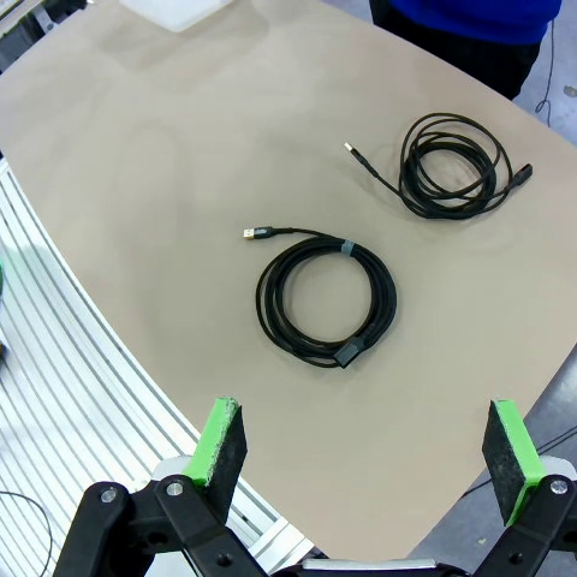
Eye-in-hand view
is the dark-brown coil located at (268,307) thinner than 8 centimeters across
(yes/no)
no
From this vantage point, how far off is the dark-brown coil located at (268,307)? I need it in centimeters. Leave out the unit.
46.3
